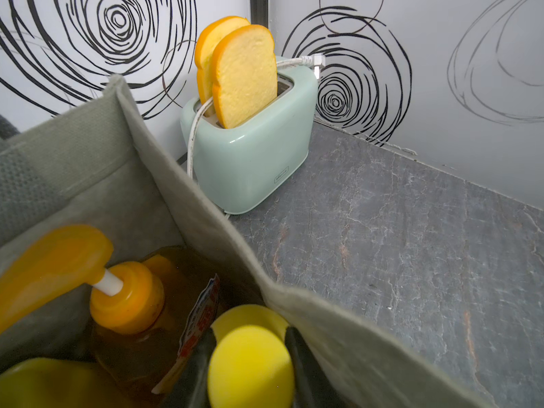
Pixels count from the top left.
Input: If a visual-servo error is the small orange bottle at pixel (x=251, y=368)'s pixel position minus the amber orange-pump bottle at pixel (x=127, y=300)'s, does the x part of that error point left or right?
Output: Right.
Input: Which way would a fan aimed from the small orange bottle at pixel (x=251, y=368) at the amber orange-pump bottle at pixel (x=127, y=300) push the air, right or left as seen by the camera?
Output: Left.
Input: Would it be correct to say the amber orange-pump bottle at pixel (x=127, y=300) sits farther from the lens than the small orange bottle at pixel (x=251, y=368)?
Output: Yes.
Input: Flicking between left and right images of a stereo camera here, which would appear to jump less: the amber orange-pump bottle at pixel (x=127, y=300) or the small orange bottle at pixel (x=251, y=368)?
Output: The amber orange-pump bottle.
